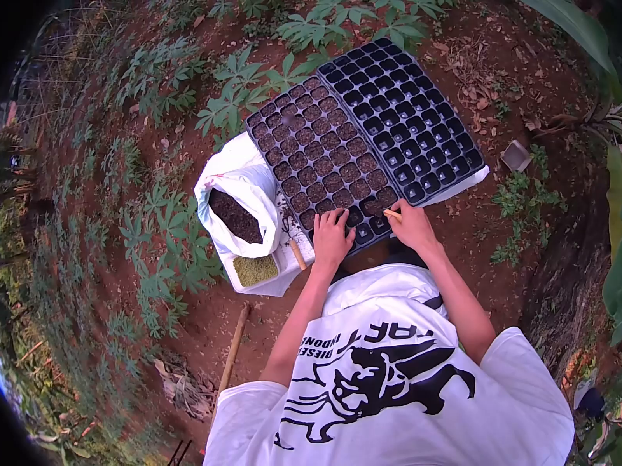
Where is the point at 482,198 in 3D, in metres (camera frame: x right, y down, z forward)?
(1.005, -0.213, 1.137)

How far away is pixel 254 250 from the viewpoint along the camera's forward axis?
0.600m

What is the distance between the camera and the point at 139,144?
1.664m

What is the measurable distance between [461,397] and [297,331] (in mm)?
322

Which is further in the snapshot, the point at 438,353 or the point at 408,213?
the point at 408,213

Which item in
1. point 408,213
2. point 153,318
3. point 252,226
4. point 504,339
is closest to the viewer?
point 504,339

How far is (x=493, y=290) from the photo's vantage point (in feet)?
4.344

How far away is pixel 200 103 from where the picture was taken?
58.92 inches

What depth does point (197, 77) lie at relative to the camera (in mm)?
1469

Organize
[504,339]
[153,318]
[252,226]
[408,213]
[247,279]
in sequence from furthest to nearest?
[153,318] → [247,279] → [252,226] → [408,213] → [504,339]

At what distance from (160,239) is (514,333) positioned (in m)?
2.148

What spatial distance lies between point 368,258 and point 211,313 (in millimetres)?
1263

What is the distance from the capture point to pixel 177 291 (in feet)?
5.051

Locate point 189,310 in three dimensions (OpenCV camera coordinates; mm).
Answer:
(-978, 598, 1659)

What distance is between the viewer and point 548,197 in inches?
22.80

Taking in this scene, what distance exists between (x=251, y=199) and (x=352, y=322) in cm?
38.3

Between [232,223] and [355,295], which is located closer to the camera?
[355,295]

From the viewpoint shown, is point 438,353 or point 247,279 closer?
point 438,353

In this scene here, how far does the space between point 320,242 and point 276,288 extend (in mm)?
379

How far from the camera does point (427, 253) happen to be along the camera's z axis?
409 millimetres

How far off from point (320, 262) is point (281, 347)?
20.2 cm

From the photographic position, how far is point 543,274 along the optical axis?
3.462ft

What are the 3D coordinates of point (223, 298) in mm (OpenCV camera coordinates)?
(-665, 478, 1657)
